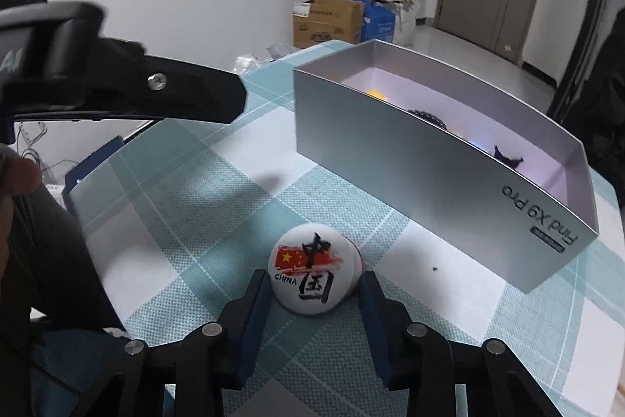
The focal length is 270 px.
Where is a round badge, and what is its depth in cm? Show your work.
Location: (314, 267)
Edge pixels: (276, 297), (347, 238)
Apparent size = sqrt((347 - 276)^2 + (297 - 238)^2) = 92 px
Real size: about 4.1 cm
Depth = focal length * real size / apparent size = 270 * 4.1 / 92 = 12.0 cm
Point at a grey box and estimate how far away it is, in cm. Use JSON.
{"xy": [523, 222], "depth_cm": 9.8}
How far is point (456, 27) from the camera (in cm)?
175.1
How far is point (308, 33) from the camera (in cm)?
95.6
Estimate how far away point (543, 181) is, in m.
0.15
